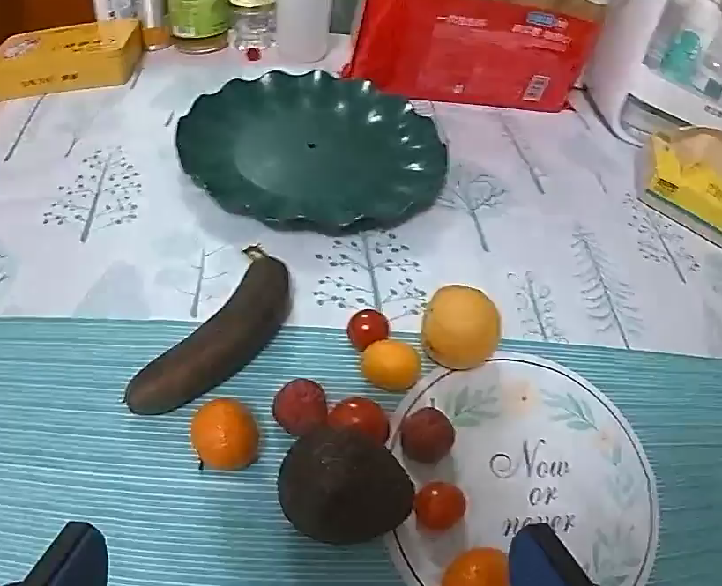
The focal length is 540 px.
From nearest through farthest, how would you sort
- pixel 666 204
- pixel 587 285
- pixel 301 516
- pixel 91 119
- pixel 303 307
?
1. pixel 301 516
2. pixel 303 307
3. pixel 587 285
4. pixel 91 119
5. pixel 666 204

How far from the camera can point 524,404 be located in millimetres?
346

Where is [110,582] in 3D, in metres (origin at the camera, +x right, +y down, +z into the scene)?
(-0.129, 0.148, 0.230)

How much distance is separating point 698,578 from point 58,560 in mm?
381

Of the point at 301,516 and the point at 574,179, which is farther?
the point at 574,179

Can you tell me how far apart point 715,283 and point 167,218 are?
529 mm

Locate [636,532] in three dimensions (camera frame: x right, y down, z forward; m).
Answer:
(0.186, 0.147, 0.297)

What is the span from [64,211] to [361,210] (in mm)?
244

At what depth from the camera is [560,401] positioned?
0.353m

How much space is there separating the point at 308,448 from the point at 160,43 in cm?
57.0

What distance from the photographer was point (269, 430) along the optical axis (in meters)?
0.305

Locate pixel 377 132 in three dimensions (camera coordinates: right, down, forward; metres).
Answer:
(0.018, -0.156, 0.509)

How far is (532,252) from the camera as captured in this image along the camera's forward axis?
1.460ft

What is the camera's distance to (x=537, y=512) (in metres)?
0.297

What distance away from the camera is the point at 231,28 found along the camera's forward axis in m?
0.606

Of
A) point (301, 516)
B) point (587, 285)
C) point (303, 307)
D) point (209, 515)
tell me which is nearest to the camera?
point (301, 516)

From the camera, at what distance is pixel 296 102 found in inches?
20.51

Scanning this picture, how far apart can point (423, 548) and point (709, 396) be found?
11.42 inches

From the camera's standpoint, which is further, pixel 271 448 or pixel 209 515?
pixel 271 448

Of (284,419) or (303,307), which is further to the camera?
(303,307)

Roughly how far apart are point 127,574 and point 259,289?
18.7 cm

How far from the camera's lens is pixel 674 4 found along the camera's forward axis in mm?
532

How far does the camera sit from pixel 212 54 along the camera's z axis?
0.603 meters
